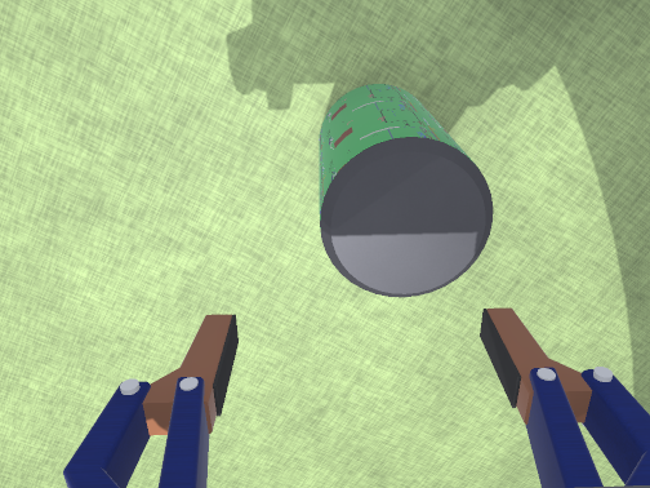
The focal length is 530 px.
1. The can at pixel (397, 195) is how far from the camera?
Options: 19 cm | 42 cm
19 cm
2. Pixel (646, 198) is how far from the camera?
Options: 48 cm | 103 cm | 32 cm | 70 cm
32 cm
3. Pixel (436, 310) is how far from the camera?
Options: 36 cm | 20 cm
36 cm
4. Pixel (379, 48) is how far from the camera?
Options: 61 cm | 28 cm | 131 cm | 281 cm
28 cm
